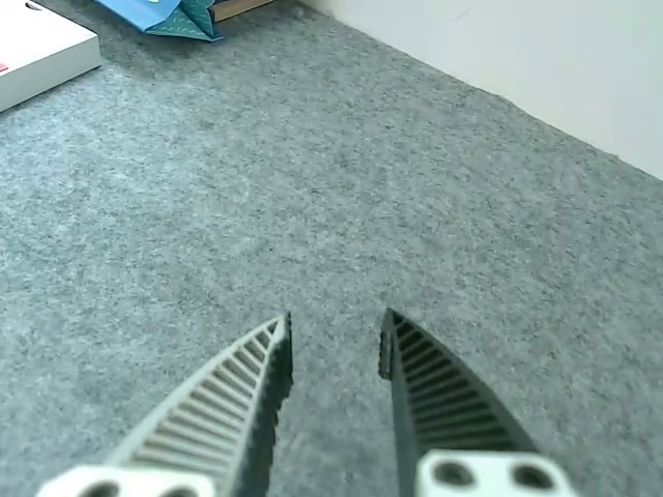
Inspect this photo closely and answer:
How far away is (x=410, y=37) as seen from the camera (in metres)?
0.44

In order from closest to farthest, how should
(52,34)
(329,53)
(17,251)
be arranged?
(17,251), (52,34), (329,53)

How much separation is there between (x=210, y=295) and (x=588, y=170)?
32.1 cm

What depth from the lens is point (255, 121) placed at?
32.6 cm

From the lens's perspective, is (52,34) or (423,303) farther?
(52,34)

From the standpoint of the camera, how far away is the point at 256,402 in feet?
0.32

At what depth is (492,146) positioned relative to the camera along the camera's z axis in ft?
1.22

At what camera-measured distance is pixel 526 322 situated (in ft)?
0.85

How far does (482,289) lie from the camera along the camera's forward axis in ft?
0.88

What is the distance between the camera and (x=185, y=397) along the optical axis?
0.316ft

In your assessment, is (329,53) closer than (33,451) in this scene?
No

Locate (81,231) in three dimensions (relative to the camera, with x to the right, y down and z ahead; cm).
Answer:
(-12.4, -0.9, 23.5)

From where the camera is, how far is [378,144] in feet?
1.12

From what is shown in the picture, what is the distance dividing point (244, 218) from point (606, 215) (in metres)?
0.26

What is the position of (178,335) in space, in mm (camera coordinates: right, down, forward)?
(-68, 39, 210)

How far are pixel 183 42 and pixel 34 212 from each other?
20.1cm

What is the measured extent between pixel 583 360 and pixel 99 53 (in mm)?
372
